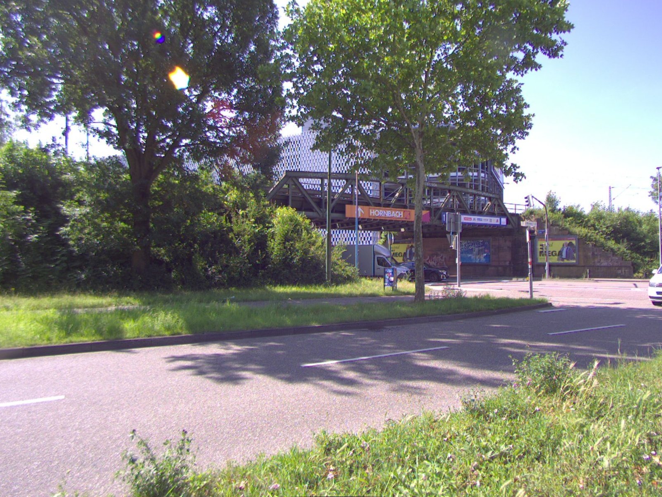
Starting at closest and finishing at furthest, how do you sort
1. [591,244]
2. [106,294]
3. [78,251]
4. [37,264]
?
[106,294]
[37,264]
[78,251]
[591,244]

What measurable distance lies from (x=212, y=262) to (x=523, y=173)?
14634mm

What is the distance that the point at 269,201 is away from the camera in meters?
32.9

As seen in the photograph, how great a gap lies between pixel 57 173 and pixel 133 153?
18.0ft

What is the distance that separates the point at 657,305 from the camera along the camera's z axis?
45.3ft

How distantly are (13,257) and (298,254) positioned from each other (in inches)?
502

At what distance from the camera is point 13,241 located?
59.9ft

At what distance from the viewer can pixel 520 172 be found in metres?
15.3

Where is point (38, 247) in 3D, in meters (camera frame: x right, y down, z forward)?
(-12.96, -0.06, 18.36)

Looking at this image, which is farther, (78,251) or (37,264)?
(78,251)

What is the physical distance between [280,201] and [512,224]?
26266 mm

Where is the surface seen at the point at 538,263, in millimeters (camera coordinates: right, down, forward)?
(21834, 1533, 42294)

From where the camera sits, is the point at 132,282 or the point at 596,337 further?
the point at 132,282

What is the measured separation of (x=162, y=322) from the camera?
28.1ft

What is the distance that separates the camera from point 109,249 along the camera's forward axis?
2005cm

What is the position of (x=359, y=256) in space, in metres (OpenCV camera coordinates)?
(2.20, 0.62, 31.28)

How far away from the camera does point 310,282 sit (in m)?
21.7

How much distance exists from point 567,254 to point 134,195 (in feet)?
131

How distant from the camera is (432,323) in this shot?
10.4 meters

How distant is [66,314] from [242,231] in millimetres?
14032

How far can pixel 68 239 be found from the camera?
1771 cm

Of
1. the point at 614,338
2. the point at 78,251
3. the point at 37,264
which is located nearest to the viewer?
the point at 614,338

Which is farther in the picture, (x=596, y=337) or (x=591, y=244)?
(x=591, y=244)
